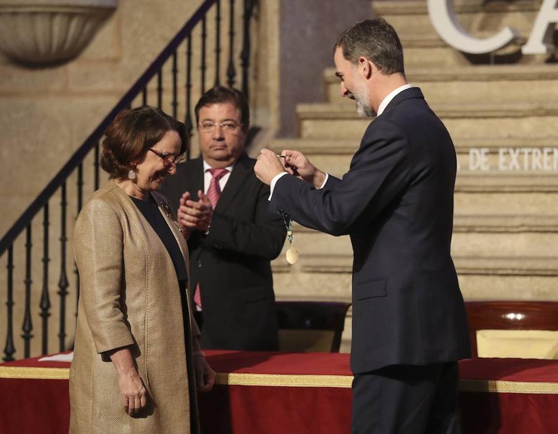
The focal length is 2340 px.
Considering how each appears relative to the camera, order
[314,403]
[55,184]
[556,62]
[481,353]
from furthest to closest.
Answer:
[556,62] → [55,184] → [481,353] → [314,403]

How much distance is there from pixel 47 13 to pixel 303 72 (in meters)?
1.64

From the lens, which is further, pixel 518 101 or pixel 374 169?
pixel 518 101

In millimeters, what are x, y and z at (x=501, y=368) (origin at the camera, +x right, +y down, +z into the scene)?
(608, 415, 6410)

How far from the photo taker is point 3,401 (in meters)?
6.65

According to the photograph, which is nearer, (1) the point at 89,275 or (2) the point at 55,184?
(1) the point at 89,275

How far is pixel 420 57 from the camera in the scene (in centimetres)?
1402

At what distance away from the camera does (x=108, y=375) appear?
562 centimetres

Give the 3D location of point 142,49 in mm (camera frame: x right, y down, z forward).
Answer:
(-835, -1019, 14297)

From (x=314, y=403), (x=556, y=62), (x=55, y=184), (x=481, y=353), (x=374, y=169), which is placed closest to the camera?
(x=374, y=169)

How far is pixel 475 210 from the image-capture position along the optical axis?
458 inches

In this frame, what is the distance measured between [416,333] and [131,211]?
2.74 feet

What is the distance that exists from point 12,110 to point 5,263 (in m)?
0.97

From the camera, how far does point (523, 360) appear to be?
6719 millimetres

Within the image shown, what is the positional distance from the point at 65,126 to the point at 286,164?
8670 mm

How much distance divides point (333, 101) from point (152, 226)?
787 cm

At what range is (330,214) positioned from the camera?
534 centimetres

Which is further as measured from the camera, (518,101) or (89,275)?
(518,101)

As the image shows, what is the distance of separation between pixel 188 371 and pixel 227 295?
6.18 ft

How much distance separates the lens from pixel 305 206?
5.46 metres

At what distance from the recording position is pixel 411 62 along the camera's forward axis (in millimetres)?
13953

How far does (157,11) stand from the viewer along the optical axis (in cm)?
1420

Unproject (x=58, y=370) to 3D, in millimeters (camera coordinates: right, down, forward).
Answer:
(-616, 429, 6543)
